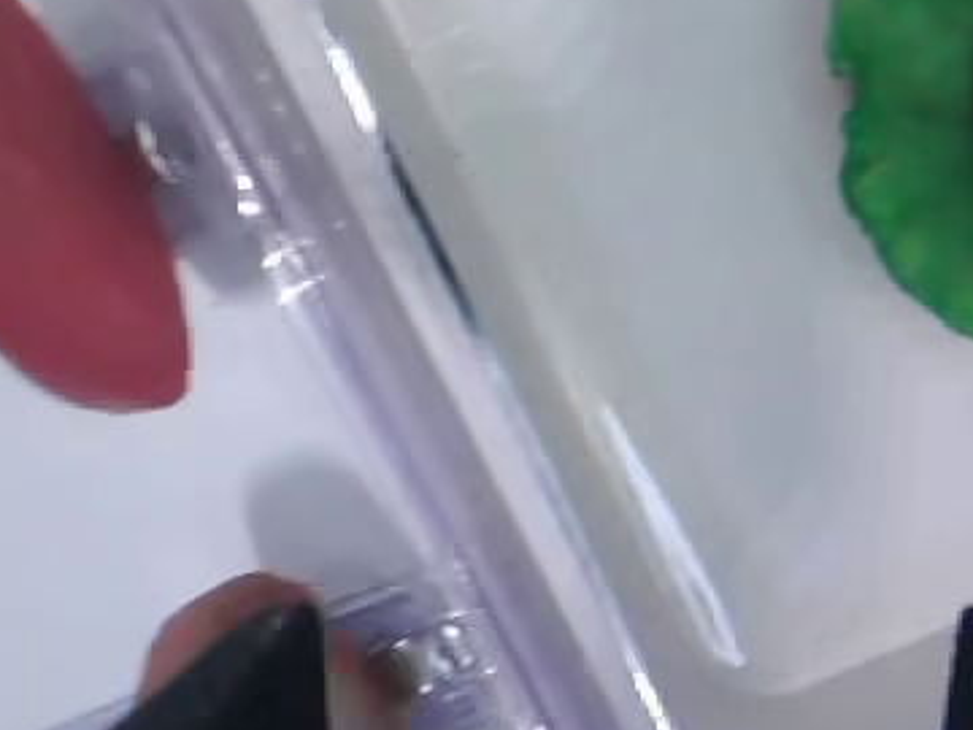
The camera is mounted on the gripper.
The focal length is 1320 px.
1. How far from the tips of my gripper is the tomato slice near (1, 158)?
About 11.7 centimetres.
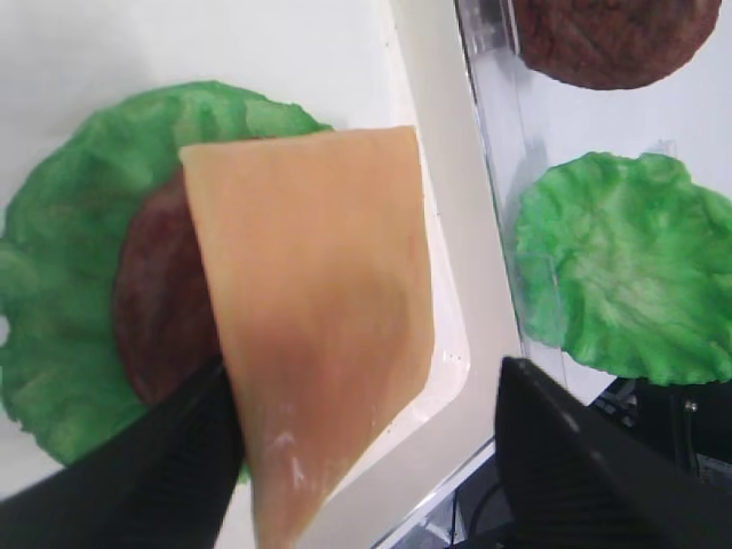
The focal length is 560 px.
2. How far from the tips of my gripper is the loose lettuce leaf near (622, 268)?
About 18.1 centimetres.
